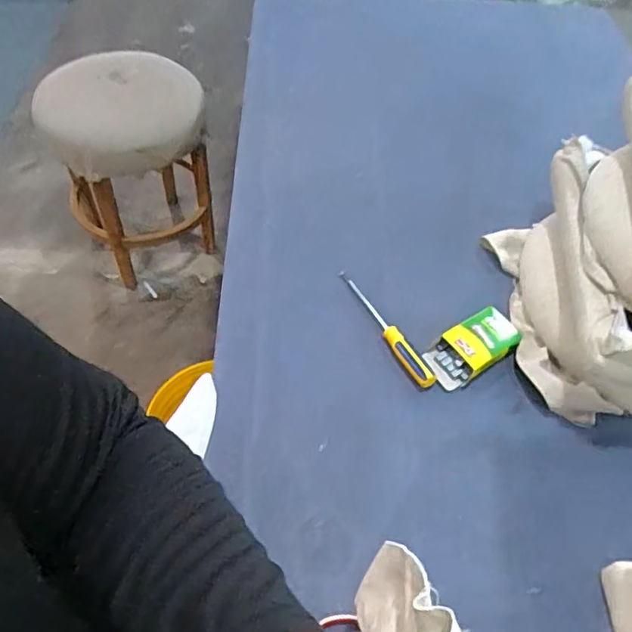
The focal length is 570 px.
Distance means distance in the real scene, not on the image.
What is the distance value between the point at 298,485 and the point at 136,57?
1354 mm

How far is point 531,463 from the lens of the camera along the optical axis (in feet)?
2.629

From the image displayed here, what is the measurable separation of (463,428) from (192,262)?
1399 mm

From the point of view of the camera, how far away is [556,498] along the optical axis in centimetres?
77.3

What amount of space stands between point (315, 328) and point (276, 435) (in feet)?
0.616

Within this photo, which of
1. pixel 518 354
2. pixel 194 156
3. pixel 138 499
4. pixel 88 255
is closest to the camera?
pixel 138 499

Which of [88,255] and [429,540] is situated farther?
[88,255]

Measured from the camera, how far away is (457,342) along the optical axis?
0.894m

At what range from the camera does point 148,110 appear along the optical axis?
157.1 cm

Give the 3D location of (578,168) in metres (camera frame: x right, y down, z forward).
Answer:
(0.449, -0.252, 0.978)

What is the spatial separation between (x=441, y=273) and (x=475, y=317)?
0.775 meters

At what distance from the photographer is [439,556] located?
0.729 m

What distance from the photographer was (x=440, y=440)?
0.806 metres

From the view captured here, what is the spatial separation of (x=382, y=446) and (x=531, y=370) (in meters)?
0.260

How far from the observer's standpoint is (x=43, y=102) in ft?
4.879

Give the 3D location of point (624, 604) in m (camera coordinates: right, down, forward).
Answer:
(0.362, 0.339, 0.673)

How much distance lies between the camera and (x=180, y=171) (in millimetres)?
1952

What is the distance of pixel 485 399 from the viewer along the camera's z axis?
2.790 ft

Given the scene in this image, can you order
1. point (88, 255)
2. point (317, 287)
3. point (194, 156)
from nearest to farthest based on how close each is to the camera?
1. point (317, 287)
2. point (194, 156)
3. point (88, 255)

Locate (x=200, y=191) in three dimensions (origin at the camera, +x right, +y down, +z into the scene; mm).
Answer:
(-387, -417, 1923)

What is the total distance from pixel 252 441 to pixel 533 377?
0.434 m

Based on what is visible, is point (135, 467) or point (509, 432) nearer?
point (135, 467)

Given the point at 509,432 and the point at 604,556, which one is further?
the point at 509,432
